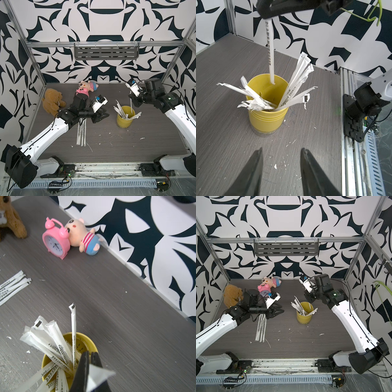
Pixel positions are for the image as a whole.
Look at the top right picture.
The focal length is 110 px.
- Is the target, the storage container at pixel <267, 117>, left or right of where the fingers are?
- Left
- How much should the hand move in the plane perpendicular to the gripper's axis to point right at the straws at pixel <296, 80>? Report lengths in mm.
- Right: 39 millimetres / up: 2 millimetres
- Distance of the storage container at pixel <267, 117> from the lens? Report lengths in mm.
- 247 millimetres
